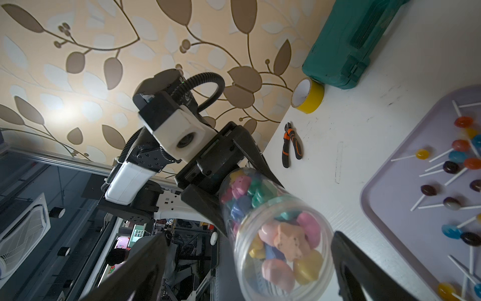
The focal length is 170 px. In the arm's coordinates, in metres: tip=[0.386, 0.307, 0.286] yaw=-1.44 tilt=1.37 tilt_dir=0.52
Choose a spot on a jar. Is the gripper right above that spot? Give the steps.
Jar: pixel (294, 252)
Where the gripper would land: (252, 244)
Error right in the image ≈ 0.006 m
Error up in the image ≈ -0.002 m
Image right, in the arm's axes = (cos(yaw), sin(yaw)) = (cos(-1.44), sin(-1.44)) = (0.130, -0.991)
Image up, in the arm's axes = (-sin(yaw), cos(yaw)) = (0.991, 0.130)
Move = error right · image right + error up · image up = 0.006 · (0.130, -0.991) + (-0.002) · (0.991, 0.130) = (-0.001, -0.006) m
New position = tip + move = (0.386, 0.307) + (-0.001, -0.006) = (0.385, 0.301) m
Distance to move = √((-0.001)² + (-0.006)²) = 0.006 m
Lined up (within 0.02 m)? 0.006 < 0.02, so yes
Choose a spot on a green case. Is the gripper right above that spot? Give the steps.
Green case: pixel (336, 62)
Where the gripper would land: (252, 244)
Error right in the image ≈ 0.023 m
Error up in the image ≈ 0.362 m
Image right, in the arm's axes = (cos(yaw), sin(yaw)) = (cos(-1.44), sin(-1.44)) = (0.130, -0.991)
Image up, in the arm's axes = (-sin(yaw), cos(yaw)) = (0.991, 0.130)
Move = error right · image right + error up · image up = 0.023 · (0.130, -0.991) + 0.362 · (0.991, 0.130) = (0.362, 0.024) m
New position = tip + move = (0.386, 0.307) + (0.362, 0.024) = (0.748, 0.331) m
Distance to move = √(0.362² + 0.024²) = 0.363 m
Lined up (within 0.02 m)? 0.363 ≥ 0.02, so no
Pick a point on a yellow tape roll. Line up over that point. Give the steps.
Yellow tape roll: pixel (308, 95)
Where the gripper would land: (252, 244)
Error right in the image ≈ -0.074 m (as if seen from straight overhead; perspective puts the point's pixel right of the landing spot)
Error up in the image ≈ 0.374 m
Image right, in the arm's axes = (cos(yaw), sin(yaw)) = (cos(-1.44), sin(-1.44)) = (0.130, -0.991)
Image up, in the arm's axes = (-sin(yaw), cos(yaw)) = (0.991, 0.130)
Move = error right · image right + error up · image up = -0.074 · (0.130, -0.991) + 0.374 · (0.991, 0.130) = (0.361, 0.122) m
New position = tip + move = (0.386, 0.307) + (0.361, 0.122) = (0.747, 0.429) m
Distance to move = √(0.361² + 0.122²) = 0.381 m
Lined up before moving (within 0.02 m)? 0.381 ≥ 0.02, so no
